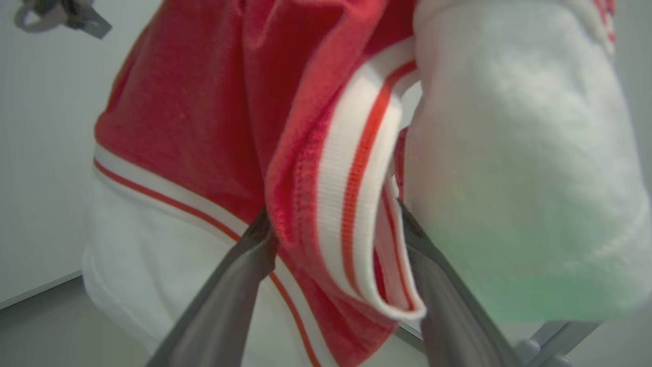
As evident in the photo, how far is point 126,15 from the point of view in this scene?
1.852 ft

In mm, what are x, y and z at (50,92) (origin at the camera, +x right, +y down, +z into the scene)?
(-611, -247, 522)

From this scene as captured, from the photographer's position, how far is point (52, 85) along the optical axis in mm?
518

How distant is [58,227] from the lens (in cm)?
60.1

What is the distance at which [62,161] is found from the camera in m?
0.576

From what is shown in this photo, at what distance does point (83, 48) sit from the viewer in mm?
533

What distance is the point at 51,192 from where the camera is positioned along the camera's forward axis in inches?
21.96

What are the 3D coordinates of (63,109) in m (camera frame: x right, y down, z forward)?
(-0.612, -0.218, 0.557)

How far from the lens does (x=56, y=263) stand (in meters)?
0.598

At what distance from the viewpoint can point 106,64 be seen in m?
0.579

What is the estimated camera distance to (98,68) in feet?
1.882
